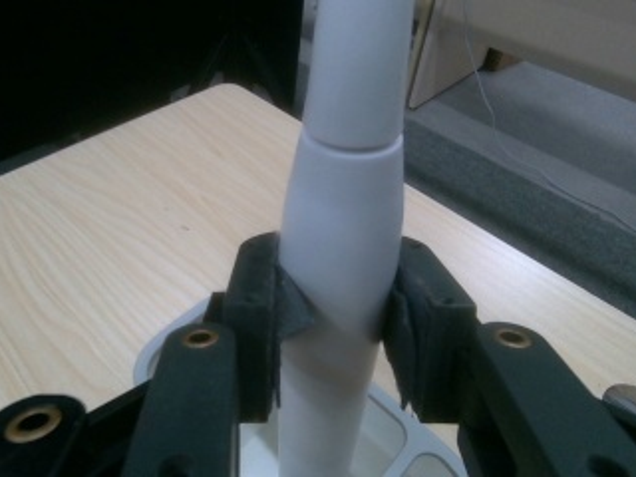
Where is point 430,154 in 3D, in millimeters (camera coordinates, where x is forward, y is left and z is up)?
(1341, -340, 257)

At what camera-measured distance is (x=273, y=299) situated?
77 mm

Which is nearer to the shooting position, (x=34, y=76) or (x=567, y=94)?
(x=34, y=76)

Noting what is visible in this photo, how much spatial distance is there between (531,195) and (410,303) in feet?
4.242

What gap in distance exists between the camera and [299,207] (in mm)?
82

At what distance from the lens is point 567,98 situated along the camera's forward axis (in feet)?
5.167

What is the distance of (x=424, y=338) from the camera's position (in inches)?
3.04

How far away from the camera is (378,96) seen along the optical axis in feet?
0.232

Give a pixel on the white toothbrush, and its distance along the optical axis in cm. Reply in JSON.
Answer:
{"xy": [342, 239], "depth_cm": 8.1}

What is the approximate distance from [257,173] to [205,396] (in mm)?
402

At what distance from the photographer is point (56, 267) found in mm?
350

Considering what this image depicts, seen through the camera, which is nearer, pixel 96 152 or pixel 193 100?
pixel 96 152

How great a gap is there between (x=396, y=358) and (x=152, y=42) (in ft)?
2.319

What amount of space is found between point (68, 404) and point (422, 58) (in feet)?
4.623

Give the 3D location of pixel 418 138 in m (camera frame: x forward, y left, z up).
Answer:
(1.375, -0.312, 0.314)

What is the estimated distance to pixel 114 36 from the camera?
594 millimetres

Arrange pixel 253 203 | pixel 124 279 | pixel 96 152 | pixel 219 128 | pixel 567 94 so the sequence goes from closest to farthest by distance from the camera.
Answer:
pixel 124 279
pixel 253 203
pixel 96 152
pixel 219 128
pixel 567 94

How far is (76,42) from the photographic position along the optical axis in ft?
1.805
